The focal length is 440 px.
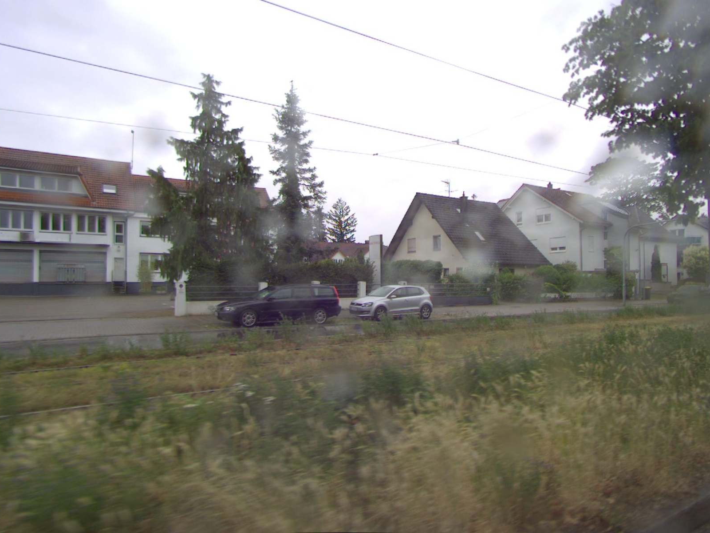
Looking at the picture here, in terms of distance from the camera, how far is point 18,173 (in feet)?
133

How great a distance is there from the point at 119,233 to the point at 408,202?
92.1ft

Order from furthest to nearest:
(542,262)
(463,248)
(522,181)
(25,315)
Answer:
(522,181)
(542,262)
(463,248)
(25,315)

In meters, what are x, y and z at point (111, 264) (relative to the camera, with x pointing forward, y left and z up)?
(39.50, 22.26, 0.17)

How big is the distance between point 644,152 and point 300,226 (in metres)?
18.6

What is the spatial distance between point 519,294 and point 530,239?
1660 centimetres

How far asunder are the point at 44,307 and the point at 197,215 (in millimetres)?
8754

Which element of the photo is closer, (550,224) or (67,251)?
(67,251)

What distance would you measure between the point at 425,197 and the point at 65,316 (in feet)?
95.2

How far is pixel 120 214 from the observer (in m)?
39.9

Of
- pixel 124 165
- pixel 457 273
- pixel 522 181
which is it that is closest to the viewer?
pixel 457 273

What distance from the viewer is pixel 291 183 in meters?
23.8

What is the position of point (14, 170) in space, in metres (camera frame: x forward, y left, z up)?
(35.59, 28.15, 7.62)

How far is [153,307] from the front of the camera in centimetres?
2074

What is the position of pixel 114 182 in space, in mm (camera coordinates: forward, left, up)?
(40524, 22569, 7553)

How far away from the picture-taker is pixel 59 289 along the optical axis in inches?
1454

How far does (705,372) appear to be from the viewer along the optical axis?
487 centimetres

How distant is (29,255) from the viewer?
36206 mm

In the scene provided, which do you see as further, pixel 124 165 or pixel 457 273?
pixel 124 165

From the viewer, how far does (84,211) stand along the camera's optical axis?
125 feet

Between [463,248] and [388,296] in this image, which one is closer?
[388,296]

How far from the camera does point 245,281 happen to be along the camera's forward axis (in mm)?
20577

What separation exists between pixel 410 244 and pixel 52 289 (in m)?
31.5
